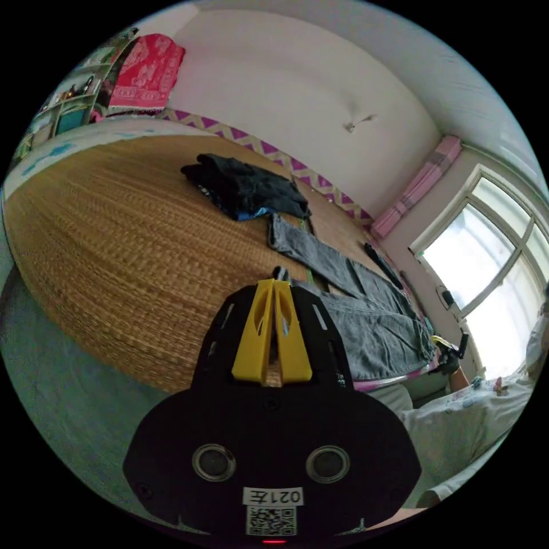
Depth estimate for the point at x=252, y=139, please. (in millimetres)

It's 1528 mm away.

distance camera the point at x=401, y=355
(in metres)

It's roughly 0.476 m from the lens.

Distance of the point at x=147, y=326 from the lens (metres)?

I'd say 0.157 m.

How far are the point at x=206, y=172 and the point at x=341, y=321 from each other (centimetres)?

roughly 55.1 cm

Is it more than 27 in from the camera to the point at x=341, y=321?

No.

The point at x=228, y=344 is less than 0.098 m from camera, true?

Yes.

